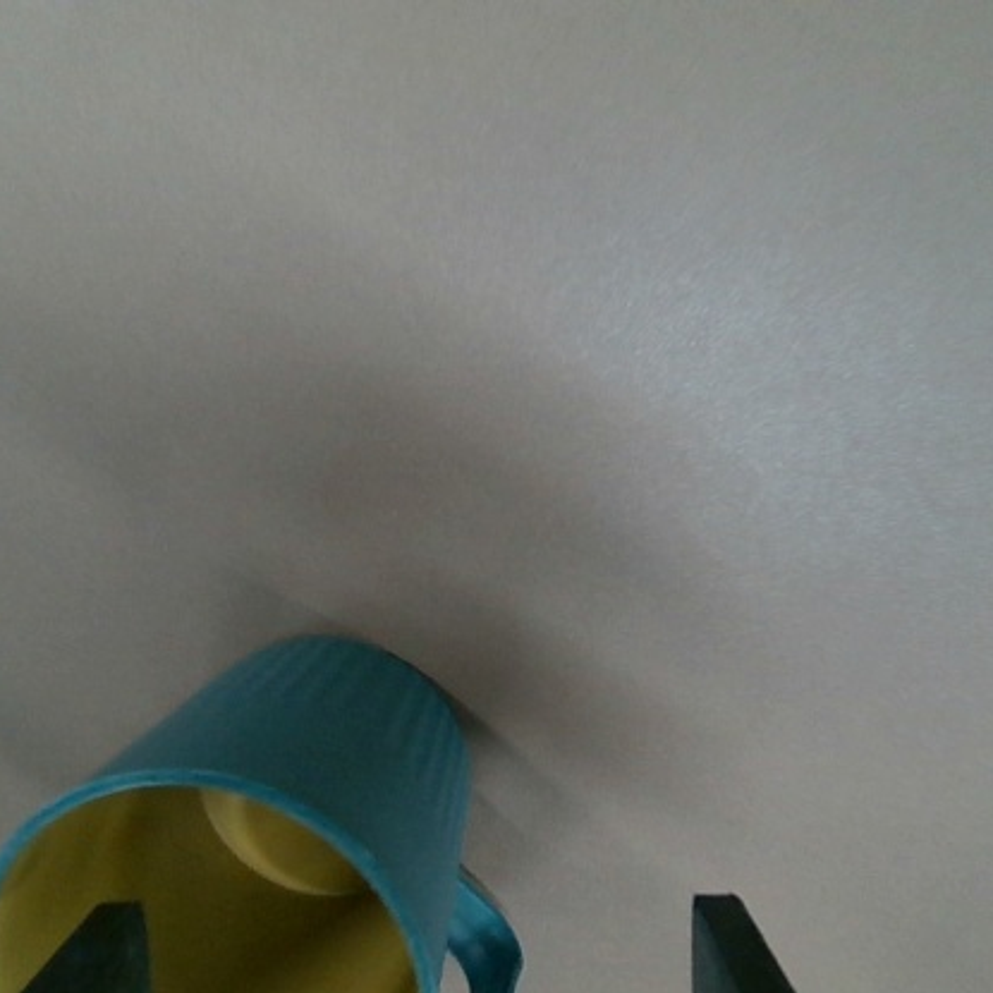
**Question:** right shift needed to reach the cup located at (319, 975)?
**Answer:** no

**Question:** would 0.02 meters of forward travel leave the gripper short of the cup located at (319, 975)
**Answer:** yes

